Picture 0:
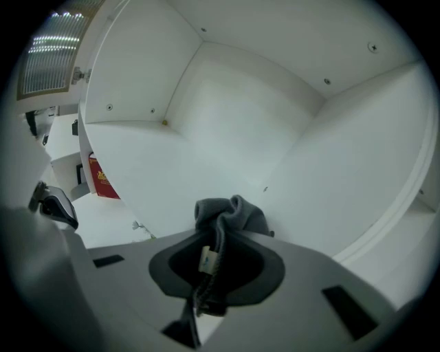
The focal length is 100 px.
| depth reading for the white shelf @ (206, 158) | 280 mm |
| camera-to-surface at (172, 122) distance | 303 mm |
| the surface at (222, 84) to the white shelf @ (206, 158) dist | 207 mm |
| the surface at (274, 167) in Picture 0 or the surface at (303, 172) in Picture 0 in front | the surface at (303, 172) in Picture 0 |
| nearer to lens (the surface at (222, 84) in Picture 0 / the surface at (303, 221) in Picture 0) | the surface at (303, 221) in Picture 0 |
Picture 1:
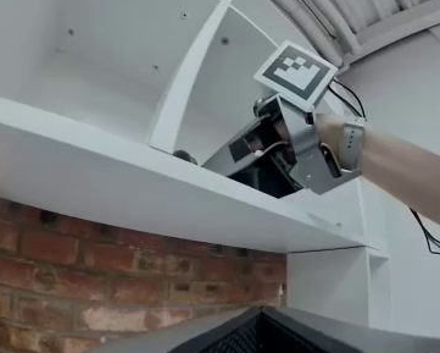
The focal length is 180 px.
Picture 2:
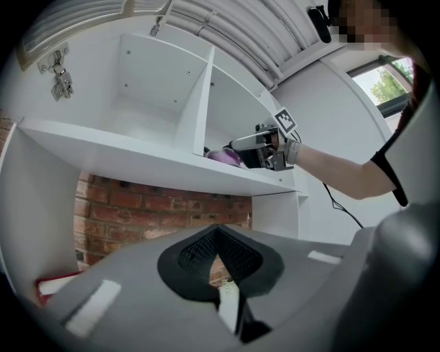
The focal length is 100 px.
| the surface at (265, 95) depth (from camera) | 531 mm |
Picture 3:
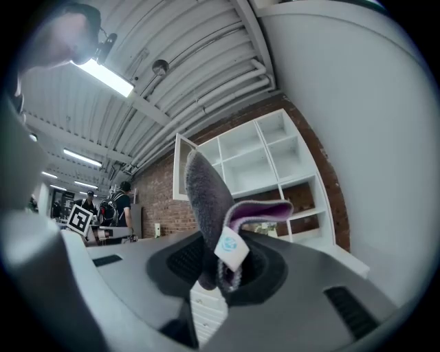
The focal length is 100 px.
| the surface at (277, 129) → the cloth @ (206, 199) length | 1251 mm |
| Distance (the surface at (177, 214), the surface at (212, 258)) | 1665 mm |
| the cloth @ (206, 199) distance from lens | 98 mm |
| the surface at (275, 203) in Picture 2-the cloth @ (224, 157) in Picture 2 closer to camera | the cloth @ (224, 157) in Picture 2 |
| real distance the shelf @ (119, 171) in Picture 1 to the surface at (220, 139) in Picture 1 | 389 mm |
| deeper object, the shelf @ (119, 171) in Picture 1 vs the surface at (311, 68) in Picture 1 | the surface at (311, 68) in Picture 1 |
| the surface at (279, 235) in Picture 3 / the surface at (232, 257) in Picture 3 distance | 1048 mm |
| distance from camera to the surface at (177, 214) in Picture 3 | 1514 mm |
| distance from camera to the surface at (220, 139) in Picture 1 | 493 mm |
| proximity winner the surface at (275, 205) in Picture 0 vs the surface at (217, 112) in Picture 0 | the surface at (275, 205) in Picture 0 |
